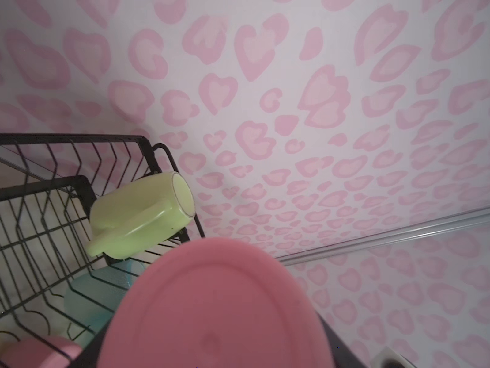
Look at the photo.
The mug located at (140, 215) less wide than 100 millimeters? Yes
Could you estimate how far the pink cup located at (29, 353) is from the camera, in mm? It's 253 millimeters away.
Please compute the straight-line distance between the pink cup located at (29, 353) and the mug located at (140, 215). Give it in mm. I'd say 232 millimeters.
